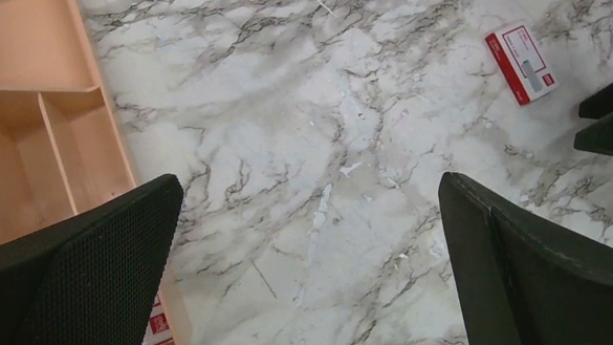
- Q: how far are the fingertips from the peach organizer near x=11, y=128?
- approx. 0.223 m
